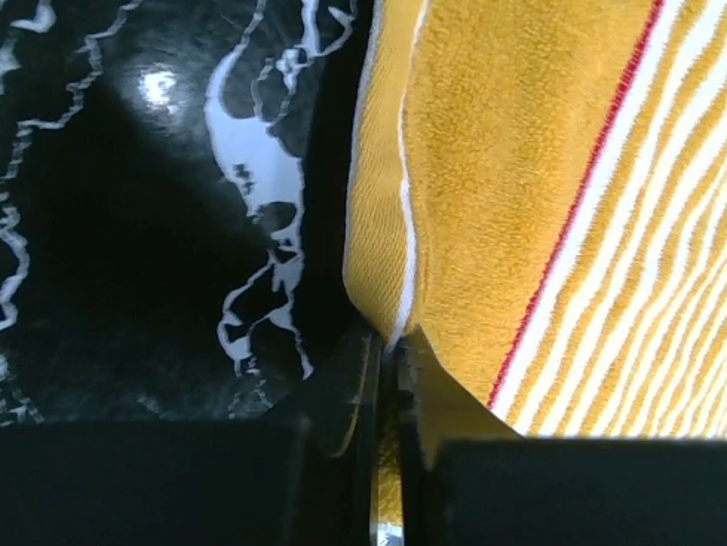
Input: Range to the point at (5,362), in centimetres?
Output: 11.2 centimetres
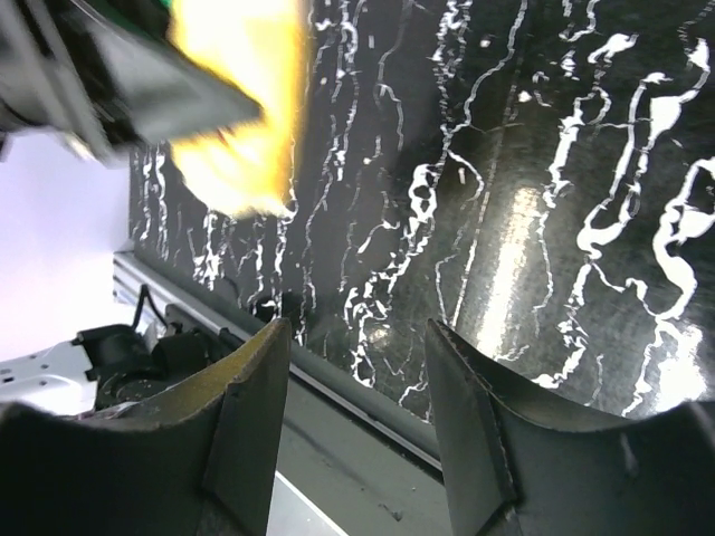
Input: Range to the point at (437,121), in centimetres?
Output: 32.5 centimetres
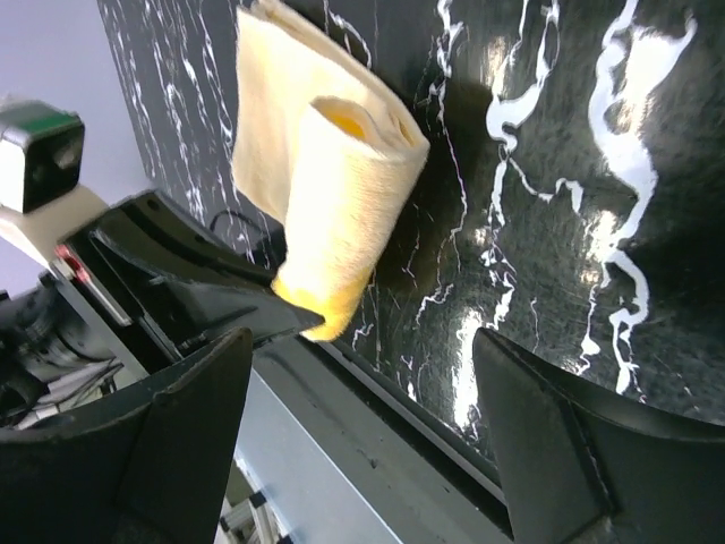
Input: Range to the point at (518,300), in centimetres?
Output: 18.8 centimetres
